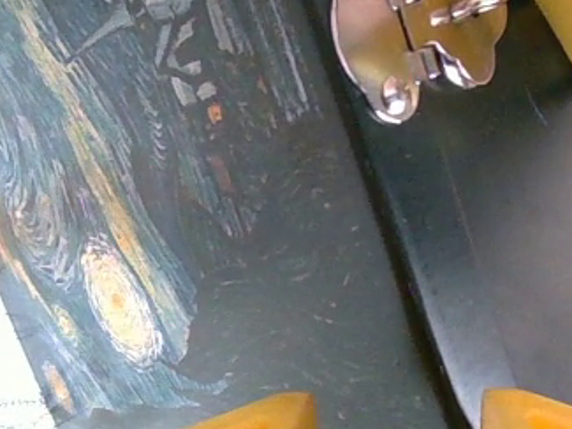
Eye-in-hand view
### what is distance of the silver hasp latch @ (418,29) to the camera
It's roughly 92 mm from the lens.

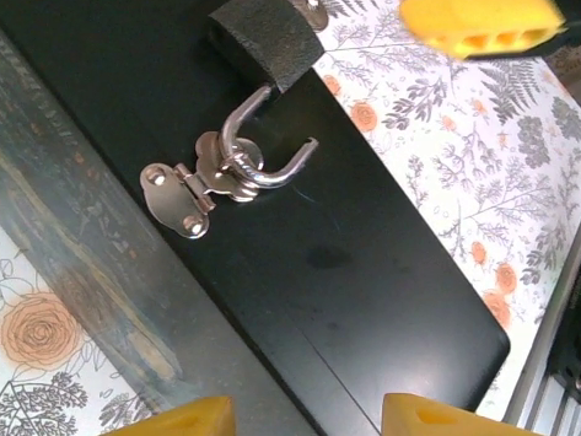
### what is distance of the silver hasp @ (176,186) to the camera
It's roughly 129 mm from the lens.

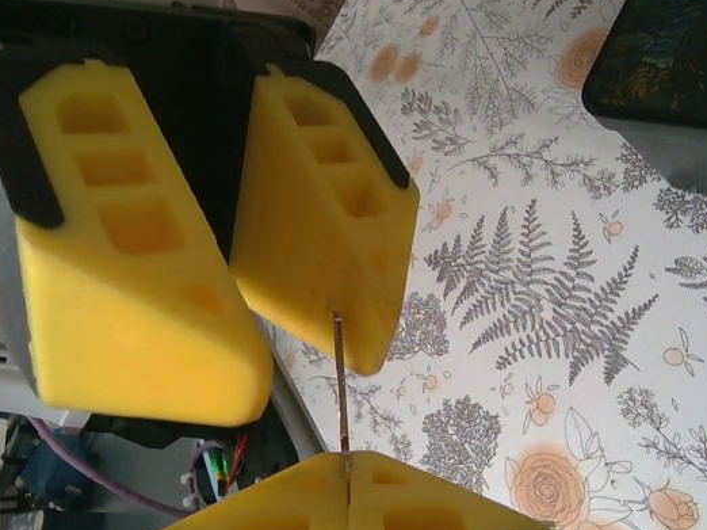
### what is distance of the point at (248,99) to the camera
It's roughly 115 mm from the lens.

